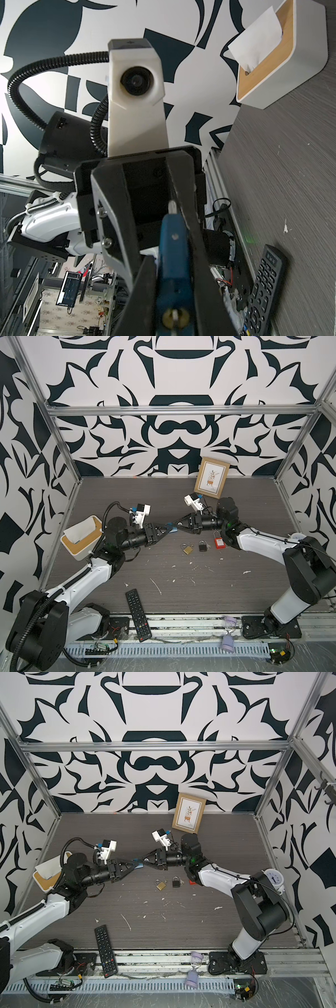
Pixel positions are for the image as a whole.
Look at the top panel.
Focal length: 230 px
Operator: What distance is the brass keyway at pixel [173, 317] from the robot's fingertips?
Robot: 2.5cm
